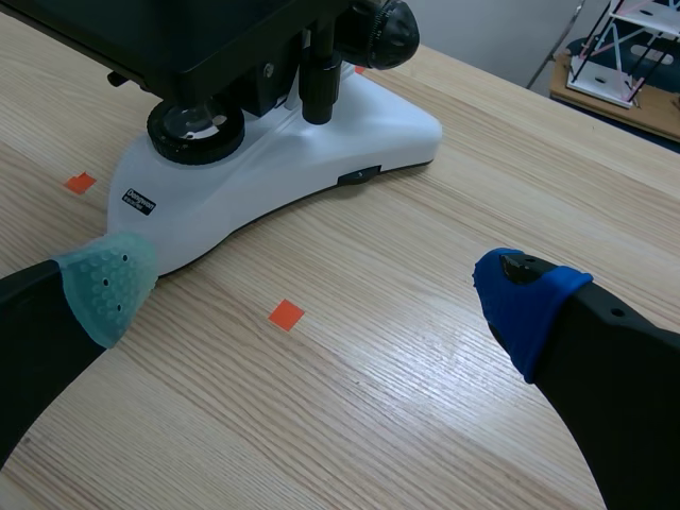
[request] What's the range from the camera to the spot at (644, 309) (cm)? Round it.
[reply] Around 35 centimetres.
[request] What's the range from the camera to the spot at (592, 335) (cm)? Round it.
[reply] Around 8 centimetres.
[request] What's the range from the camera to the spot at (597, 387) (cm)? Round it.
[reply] Around 8 centimetres.
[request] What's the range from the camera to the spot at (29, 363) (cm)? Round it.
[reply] Around 8 centimetres.
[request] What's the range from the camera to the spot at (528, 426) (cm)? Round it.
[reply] Around 29 centimetres.
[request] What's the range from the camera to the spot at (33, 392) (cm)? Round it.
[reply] Around 8 centimetres.
